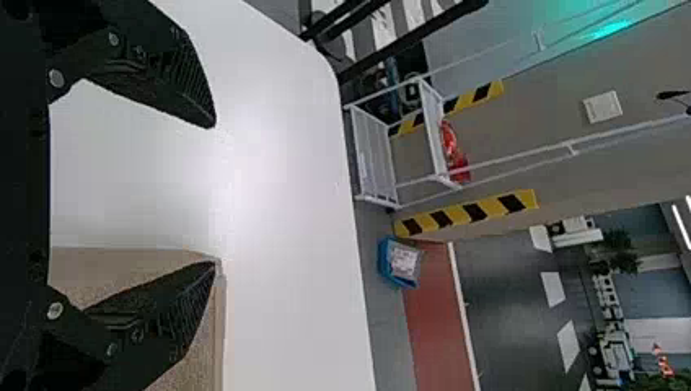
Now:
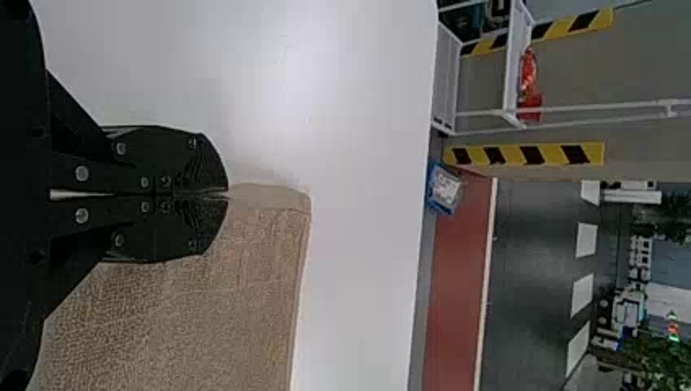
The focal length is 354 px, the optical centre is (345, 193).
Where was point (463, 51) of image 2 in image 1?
[390, 132]
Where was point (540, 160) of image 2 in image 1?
[483, 215]
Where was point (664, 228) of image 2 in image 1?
[616, 262]
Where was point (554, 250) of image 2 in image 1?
[527, 304]
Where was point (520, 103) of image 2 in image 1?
[450, 166]
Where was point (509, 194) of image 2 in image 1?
[467, 256]
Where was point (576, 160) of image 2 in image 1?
[513, 208]
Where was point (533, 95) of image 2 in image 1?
[459, 157]
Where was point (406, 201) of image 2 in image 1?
[336, 250]
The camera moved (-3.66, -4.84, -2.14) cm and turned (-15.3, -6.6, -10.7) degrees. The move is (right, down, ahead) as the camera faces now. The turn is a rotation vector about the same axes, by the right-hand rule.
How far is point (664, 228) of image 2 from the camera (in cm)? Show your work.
Match in image 1: (616, 262)
Lens distortion: small
With the camera's turn undone = (616, 262) rotated by (15.3, 6.6, 10.7) degrees = (665, 225)
Disparity in y = 225 - 228 = -3 px, too small to triangulate
Depth by eye ≈ 1106.1 cm
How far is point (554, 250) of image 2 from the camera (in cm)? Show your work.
Match in image 1: (527, 304)
Lens distortion: small
With the camera's turn undone = (527, 304) rotated by (15.3, 6.6, 10.7) degrees = (553, 245)
Disparity in y = 245 - 250 = -5 px, too small to triangulate
Depth by eye ≈ 443.7 cm
